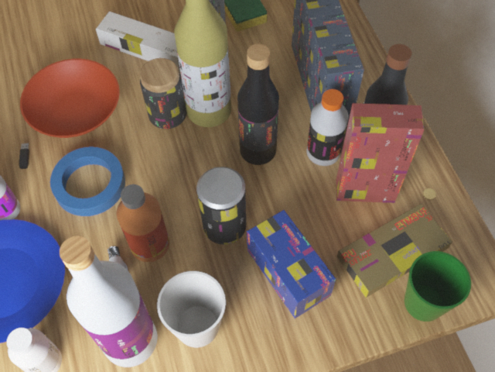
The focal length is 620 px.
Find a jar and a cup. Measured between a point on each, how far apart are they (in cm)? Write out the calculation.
Jar: pixel (163, 93), depth ≈ 95.7 cm
Cup: pixel (435, 285), depth ≈ 88.2 cm
Gap in the image plane ≈ 48.6 cm
Depth gap = 95.7 − 88.2 = 7.5 cm
Total distance = √(gap in the image plane² + depth gap²) = √(48.6² + 7.5²) = 49.2 cm
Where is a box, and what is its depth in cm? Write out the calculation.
Location: (137, 38)
Opposite edges: (136, 55), (147, 24)
Size in pixels = √((147 − 136)² + (55 − 24)²) = 33 px
Real size ≈ 5.8 cm
Depth = focal length × real size ÷ size in pixels = 620 × 5.8 ÷ 33 = 109.0 cm
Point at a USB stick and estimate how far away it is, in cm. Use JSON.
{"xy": [24, 156], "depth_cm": 100.4}
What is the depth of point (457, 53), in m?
1.250
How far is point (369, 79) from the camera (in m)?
1.087
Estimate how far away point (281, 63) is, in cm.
110.7
